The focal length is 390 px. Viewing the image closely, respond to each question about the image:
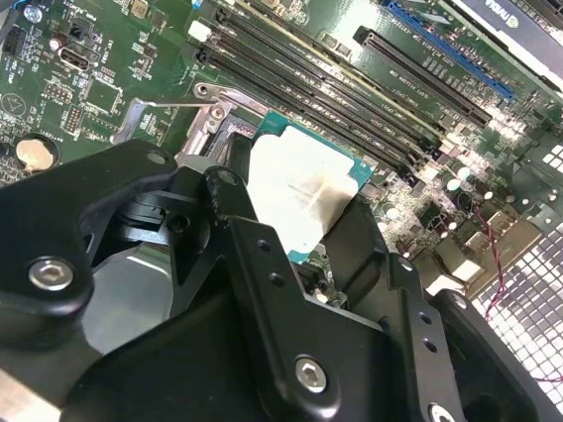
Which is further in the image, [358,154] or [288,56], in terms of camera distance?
[358,154]

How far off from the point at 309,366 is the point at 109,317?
0.607 ft

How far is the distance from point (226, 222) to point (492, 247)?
0.231m

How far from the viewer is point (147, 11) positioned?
188 millimetres

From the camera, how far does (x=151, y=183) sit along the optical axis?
0.097m

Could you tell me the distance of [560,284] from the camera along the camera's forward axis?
30.7cm

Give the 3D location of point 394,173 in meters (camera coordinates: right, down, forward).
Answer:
(0.071, -0.024, 0.249)

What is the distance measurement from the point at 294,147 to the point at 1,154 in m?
0.182

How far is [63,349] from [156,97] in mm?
176

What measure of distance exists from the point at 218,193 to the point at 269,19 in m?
0.130

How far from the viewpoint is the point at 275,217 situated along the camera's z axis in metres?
0.149

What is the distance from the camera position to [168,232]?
0.105 m

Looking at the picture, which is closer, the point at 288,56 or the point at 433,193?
the point at 288,56

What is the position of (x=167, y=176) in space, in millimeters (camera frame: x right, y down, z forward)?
(-30, -9, 102)

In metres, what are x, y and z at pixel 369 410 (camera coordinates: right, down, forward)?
(0.016, 0.036, 0.071)

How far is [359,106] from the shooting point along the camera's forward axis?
0.221 metres

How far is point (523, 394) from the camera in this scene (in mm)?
89

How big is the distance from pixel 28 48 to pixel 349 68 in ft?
0.548

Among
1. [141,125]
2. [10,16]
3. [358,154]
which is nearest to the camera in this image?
[10,16]

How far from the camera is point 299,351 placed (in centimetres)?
6.6

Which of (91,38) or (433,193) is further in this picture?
(433,193)

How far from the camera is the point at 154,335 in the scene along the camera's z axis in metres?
0.065

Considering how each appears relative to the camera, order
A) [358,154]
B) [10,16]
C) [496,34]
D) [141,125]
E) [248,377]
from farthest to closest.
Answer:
1. [358,154]
2. [141,125]
3. [10,16]
4. [496,34]
5. [248,377]
